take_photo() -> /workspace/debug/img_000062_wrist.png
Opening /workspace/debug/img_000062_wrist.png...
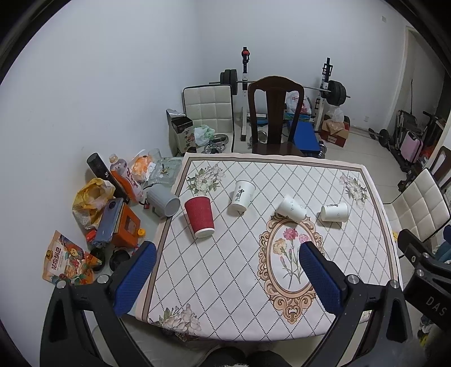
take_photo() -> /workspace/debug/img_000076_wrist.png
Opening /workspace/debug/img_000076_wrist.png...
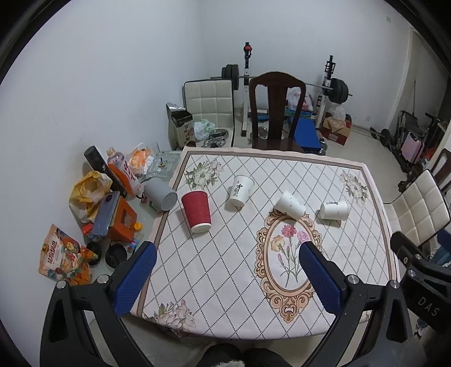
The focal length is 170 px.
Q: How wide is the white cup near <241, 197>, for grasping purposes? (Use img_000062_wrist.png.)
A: 63 mm
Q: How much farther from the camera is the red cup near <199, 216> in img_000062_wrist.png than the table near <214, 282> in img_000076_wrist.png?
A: 76 mm
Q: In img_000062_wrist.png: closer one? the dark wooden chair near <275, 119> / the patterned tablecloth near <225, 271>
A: the patterned tablecloth
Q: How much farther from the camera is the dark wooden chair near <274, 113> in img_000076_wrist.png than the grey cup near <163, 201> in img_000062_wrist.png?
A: 620 mm
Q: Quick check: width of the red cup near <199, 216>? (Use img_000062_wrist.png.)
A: 75 mm
